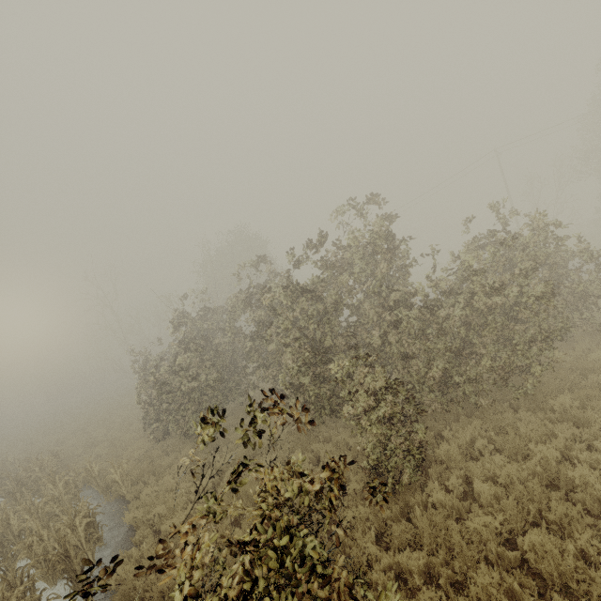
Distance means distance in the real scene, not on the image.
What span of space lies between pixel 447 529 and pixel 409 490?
0.89 metres

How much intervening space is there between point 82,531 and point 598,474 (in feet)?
40.1

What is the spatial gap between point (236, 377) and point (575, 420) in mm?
12593

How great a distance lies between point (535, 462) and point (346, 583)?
22.0 feet

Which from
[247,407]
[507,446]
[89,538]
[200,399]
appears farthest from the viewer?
[200,399]

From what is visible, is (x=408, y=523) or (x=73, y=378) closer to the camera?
(x=408, y=523)

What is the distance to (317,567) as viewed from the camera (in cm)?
244

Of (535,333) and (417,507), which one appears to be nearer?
(417,507)

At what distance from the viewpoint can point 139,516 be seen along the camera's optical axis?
355 inches

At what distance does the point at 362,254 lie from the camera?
33.9 ft

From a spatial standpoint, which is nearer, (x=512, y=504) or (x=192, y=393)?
(x=512, y=504)

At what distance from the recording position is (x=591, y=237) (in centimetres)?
3067

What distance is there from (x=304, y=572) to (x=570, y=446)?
7.57 metres

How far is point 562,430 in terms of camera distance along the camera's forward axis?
6840 mm

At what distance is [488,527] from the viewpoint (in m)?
5.38

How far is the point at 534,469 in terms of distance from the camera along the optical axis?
6125 millimetres

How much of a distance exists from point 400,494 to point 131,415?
22576 millimetres

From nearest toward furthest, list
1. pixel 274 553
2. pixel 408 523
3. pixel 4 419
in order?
1. pixel 274 553
2. pixel 408 523
3. pixel 4 419
